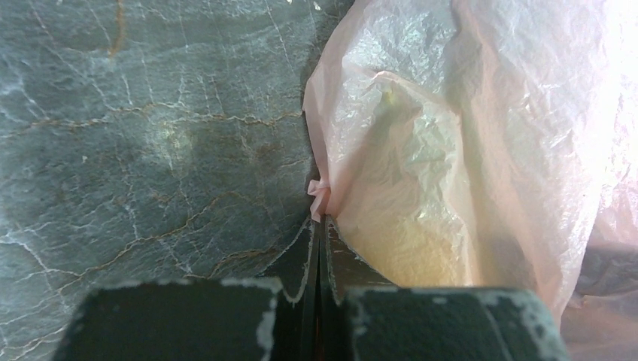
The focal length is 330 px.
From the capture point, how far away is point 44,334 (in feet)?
0.301

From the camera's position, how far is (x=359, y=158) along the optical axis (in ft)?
0.492

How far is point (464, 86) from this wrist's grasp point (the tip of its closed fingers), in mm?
94

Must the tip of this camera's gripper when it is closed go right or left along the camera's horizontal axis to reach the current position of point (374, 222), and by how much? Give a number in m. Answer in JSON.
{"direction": "right", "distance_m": 0.025}

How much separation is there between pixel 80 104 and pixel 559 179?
7.20 inches

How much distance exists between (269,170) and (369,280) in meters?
0.067

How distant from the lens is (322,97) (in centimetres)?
13.5

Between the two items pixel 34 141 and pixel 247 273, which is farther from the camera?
pixel 247 273

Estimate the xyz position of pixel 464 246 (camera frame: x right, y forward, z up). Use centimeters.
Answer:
(6.4, 14.8, -2.9)

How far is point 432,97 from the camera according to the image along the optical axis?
0.502ft

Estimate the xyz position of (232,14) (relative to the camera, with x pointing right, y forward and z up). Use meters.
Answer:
(-0.030, 0.106, 0.055)

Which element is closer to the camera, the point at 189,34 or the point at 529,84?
the point at 189,34

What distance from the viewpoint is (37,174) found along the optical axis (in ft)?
0.270

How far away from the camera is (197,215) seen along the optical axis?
114 mm

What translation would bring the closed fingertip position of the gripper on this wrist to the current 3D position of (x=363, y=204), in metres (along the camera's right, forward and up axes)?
(0.020, 0.001, 0.008)

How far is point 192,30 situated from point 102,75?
0.095 ft

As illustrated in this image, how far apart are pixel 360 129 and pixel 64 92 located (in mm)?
104

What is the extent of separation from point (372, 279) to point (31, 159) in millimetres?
90

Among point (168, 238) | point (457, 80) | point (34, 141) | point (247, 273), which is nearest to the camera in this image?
point (34, 141)

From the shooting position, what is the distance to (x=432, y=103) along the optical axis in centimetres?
15.1

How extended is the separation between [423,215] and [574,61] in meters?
0.101

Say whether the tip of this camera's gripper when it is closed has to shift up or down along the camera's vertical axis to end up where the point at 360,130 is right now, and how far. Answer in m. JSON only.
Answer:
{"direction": "up", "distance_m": 0.041}

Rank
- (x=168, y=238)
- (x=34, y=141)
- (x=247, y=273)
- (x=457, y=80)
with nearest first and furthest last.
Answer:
(x=34, y=141), (x=168, y=238), (x=247, y=273), (x=457, y=80)

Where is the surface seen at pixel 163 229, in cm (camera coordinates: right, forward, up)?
(-5.3, 10.7, -1.6)

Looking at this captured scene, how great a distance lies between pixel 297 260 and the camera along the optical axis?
0.303ft

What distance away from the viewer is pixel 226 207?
0.396ft
